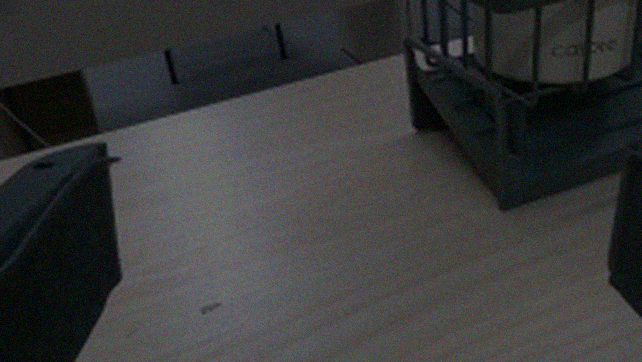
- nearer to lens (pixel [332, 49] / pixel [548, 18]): Pixel [548, 18]
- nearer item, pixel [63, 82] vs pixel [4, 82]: Pixel [4, 82]
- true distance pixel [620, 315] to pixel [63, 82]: 176.2 cm
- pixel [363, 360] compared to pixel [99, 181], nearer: Pixel [99, 181]
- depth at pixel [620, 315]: 23.1 cm
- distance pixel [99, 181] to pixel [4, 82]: 157.1 cm
